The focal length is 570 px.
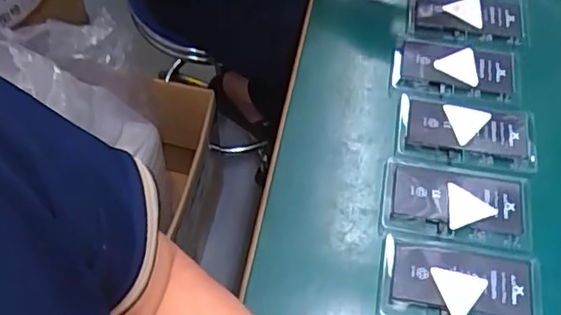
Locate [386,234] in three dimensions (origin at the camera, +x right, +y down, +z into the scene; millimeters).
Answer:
(91, 66, 489)

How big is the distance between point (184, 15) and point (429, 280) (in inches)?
24.12

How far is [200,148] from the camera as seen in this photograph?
0.94 metres

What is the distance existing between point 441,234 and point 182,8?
1.907ft

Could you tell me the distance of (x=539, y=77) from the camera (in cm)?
57.0

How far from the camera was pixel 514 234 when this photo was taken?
0.48 m

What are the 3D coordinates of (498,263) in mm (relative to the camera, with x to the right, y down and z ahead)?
(180, 88, 466)

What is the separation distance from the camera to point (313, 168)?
532 millimetres

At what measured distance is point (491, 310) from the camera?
0.45m

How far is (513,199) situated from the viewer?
1.627 feet

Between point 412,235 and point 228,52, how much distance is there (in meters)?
0.55

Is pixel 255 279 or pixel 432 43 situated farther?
pixel 432 43

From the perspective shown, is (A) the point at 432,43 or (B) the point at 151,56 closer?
(A) the point at 432,43

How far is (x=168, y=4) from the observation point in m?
0.90

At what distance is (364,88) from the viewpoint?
577 millimetres

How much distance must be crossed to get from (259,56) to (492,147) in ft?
1.56

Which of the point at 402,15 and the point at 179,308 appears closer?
the point at 179,308

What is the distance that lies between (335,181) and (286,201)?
0.05 meters

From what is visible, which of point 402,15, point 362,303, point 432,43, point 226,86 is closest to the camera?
point 362,303

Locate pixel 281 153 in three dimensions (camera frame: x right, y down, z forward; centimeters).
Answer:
(0.1, -0.4, 54.0)

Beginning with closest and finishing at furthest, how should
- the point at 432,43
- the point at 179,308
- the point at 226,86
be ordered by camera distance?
the point at 179,308 → the point at 432,43 → the point at 226,86

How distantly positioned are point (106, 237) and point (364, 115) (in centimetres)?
31.0

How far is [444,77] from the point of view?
1.864ft
